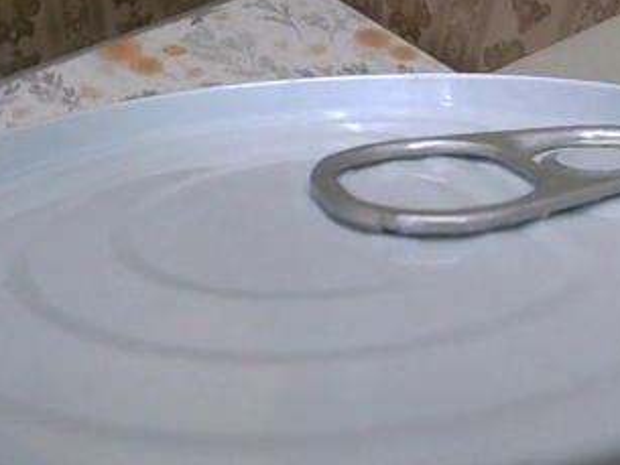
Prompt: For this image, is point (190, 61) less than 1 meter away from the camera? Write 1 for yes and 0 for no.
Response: 1

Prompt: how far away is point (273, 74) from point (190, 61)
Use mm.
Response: about 85 millimeters

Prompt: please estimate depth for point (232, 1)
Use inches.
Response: about 34.7 inches

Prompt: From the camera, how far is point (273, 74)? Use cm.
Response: about 78.8 centimeters

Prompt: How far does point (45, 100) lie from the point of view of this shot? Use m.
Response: about 0.735 meters

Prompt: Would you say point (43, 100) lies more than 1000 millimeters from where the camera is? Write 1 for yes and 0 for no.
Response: 0

